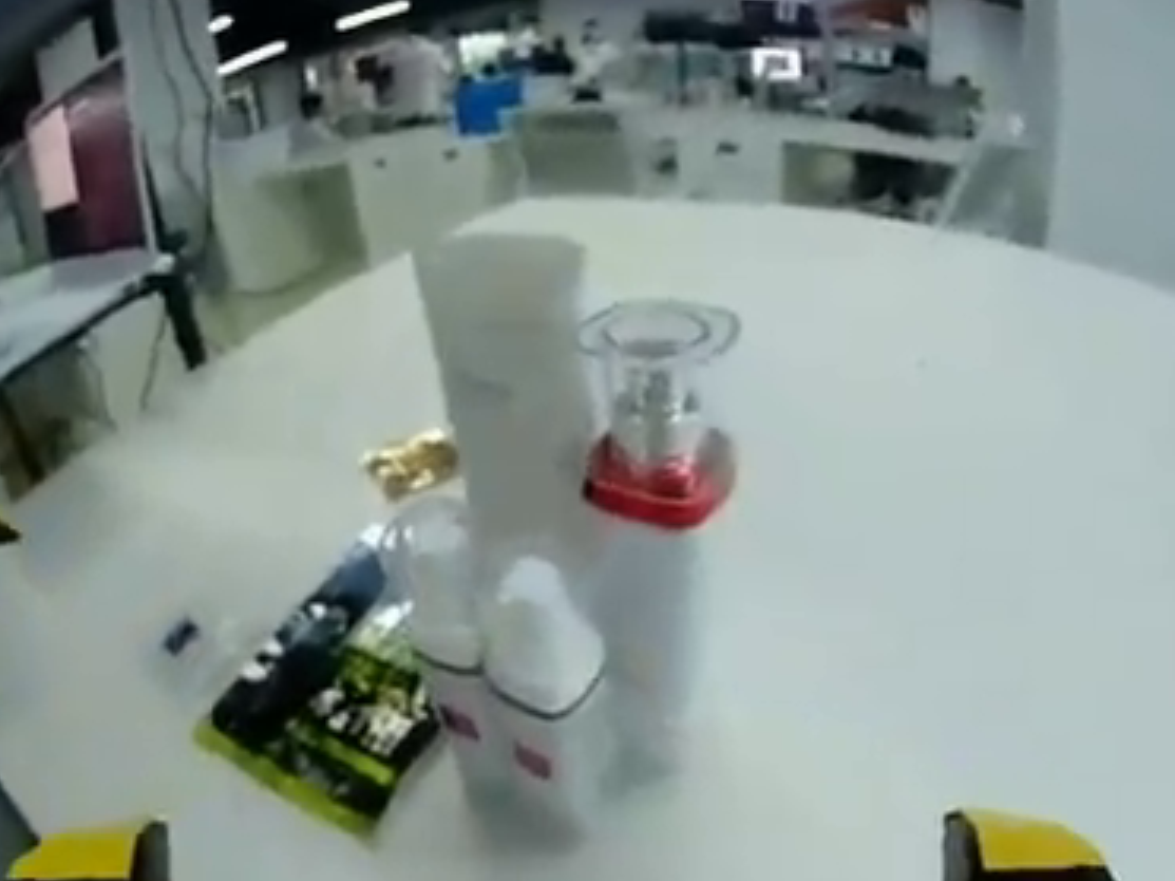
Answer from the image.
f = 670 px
**Wider than 6 centimetres? I mean the small white bottle at <543, 648>. Reply YES or NO.**
NO.

**The small white bottle at <543, 648> — depth? (Unit: centimeters) Tell me briefly.**
Maybe 17.0 centimetres.

